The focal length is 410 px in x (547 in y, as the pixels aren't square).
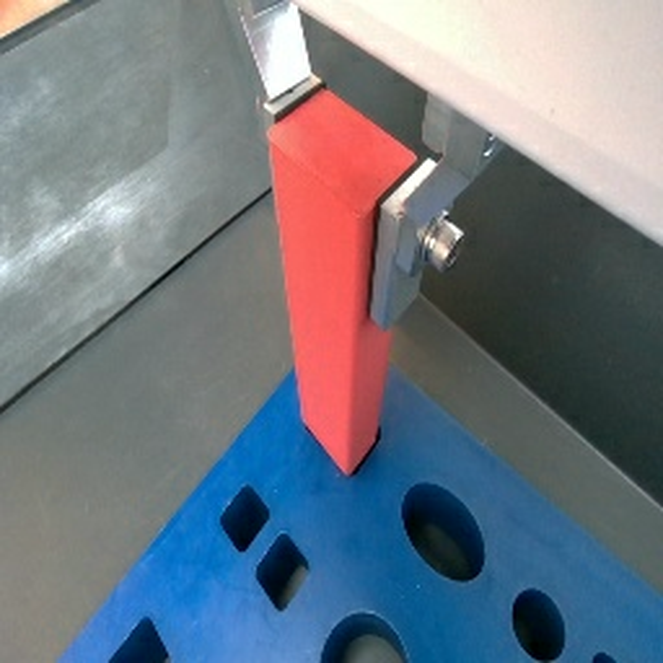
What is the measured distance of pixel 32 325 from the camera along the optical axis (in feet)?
1.210

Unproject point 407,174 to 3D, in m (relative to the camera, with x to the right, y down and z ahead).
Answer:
(0.023, -0.032, 0.110)

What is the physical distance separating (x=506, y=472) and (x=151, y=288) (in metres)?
0.343

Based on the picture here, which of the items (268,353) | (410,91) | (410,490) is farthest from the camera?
(268,353)

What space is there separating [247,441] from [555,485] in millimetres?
199

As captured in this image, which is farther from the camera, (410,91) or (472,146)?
(410,91)

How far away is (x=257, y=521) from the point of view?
262mm

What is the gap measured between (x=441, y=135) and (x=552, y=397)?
0.758 ft

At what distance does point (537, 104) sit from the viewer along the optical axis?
0.067 m

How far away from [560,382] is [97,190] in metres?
0.421

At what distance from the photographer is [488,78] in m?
0.071

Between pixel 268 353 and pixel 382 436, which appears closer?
pixel 382 436

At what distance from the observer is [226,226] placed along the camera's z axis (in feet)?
1.419

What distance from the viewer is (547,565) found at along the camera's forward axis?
19.4cm

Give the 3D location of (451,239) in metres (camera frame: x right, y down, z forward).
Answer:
(0.033, -0.018, 0.104)

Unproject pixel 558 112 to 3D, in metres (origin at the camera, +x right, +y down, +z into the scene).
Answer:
(0.038, -0.026, 0.065)

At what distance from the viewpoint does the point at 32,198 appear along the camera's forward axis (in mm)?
373

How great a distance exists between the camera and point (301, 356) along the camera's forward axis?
185 millimetres

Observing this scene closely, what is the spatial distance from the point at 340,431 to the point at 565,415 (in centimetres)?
17.7

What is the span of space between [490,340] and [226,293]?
236 millimetres

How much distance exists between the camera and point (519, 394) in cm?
29.2

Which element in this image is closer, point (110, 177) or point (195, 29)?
point (110, 177)

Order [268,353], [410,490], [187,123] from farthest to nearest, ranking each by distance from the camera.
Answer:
[187,123], [268,353], [410,490]
